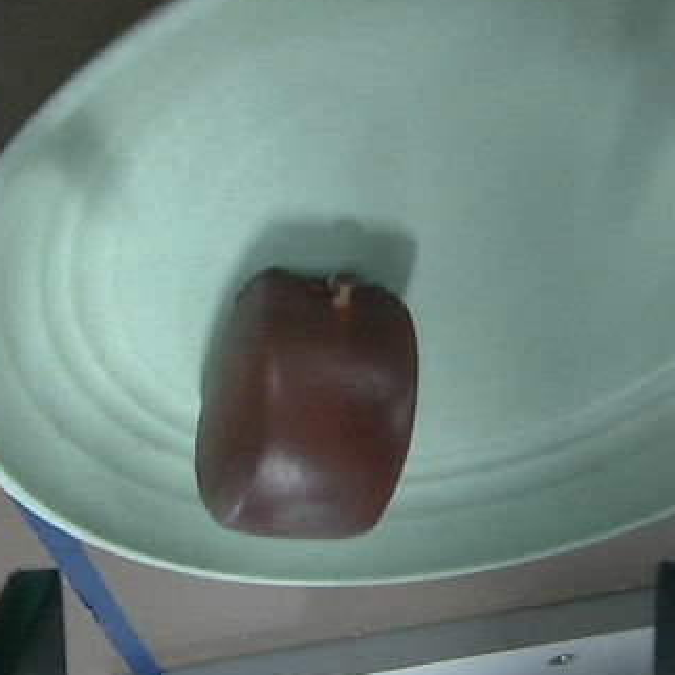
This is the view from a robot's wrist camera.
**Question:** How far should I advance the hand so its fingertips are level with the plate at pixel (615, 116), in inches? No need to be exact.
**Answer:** Approx. 1 inch

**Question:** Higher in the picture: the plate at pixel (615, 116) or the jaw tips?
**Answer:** The plate at pixel (615, 116)

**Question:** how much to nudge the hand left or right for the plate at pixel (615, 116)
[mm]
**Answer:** 49 millimetres to the right

